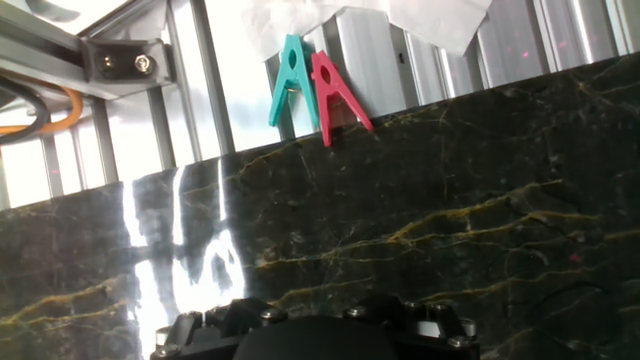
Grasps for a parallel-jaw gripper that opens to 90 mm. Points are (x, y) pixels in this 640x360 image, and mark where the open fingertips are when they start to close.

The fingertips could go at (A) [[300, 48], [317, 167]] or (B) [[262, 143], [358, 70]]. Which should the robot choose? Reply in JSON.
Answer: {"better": "B", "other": "finger_hits_object"}

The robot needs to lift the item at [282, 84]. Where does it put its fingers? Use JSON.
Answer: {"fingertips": [[257, 139], [361, 75]]}

